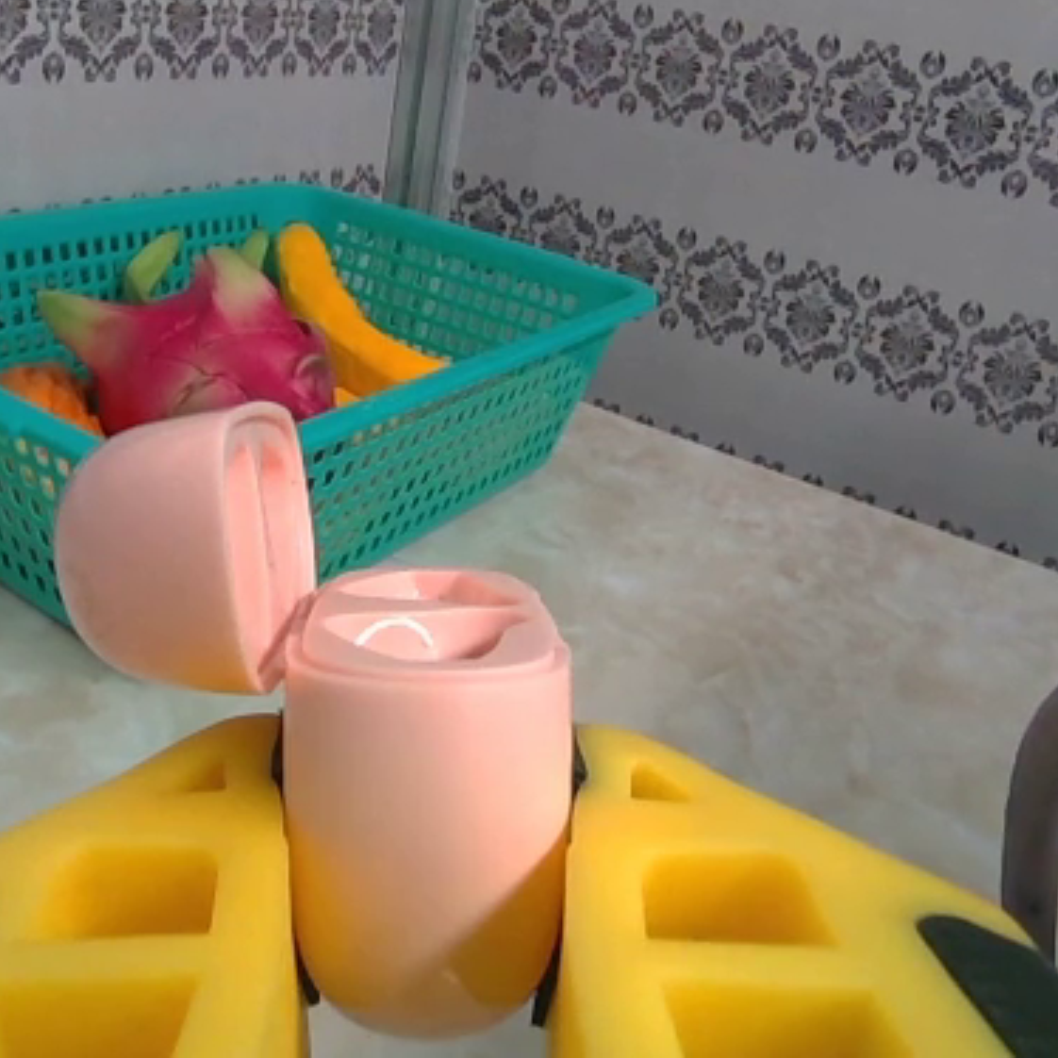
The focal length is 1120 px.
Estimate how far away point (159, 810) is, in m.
0.075
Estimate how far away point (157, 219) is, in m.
0.610
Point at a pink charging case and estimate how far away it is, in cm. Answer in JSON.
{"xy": [422, 677], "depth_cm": 6.9}
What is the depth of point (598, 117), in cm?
74.6
